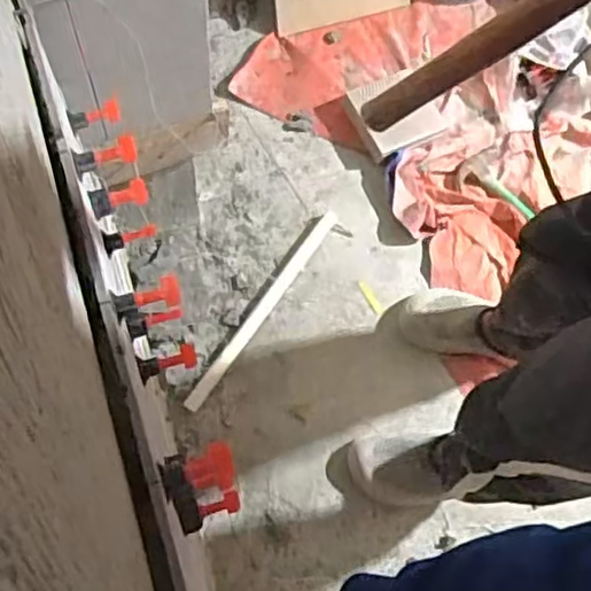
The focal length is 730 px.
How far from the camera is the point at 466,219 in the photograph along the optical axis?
55.86 inches

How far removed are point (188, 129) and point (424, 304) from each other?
0.556 meters

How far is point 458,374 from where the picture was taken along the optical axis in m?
1.341

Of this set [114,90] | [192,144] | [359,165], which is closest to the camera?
[114,90]

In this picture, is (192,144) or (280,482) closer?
(192,144)

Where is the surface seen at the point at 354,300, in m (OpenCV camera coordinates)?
(0.107, 0.008, 1.364)

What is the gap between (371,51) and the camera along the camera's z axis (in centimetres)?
154.7

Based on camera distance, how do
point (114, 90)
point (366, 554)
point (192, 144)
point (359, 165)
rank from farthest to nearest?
point (359, 165), point (366, 554), point (192, 144), point (114, 90)

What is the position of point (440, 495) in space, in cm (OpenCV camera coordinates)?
(24.2, 33.6, 127.6)

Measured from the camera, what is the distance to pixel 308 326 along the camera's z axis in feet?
4.451

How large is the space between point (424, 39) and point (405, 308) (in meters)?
0.626

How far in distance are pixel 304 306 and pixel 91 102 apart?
2.046 feet

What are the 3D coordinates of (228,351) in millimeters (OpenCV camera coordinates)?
(-121, 101, 1326)

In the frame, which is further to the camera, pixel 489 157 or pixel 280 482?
pixel 489 157

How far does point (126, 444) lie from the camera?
0.586 m

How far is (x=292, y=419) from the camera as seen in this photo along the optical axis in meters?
1.303

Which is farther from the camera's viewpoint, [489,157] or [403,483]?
[489,157]

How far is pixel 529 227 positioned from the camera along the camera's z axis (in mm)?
922

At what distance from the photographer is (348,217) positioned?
142.5cm

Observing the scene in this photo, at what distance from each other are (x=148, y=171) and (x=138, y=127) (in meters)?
0.130

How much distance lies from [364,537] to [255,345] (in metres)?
0.372

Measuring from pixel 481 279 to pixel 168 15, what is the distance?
32.27 inches

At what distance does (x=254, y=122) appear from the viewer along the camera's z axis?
1474 mm
